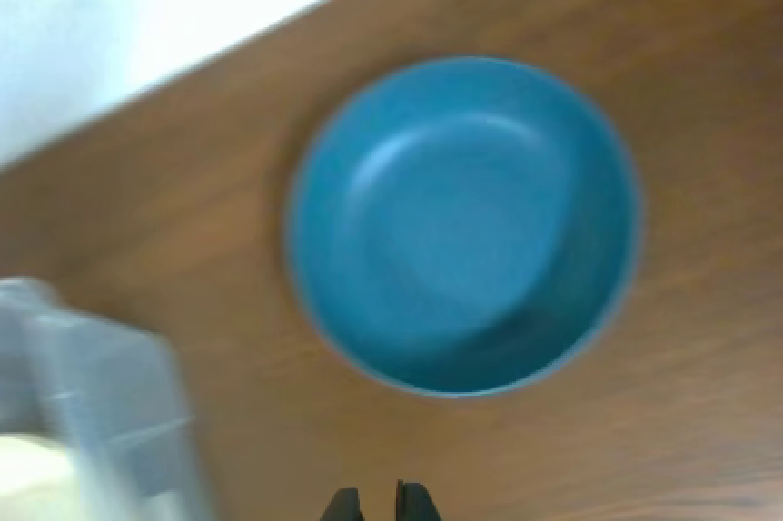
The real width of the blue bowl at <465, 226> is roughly 22.0 cm.
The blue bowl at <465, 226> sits 39.1 cm from the camera.
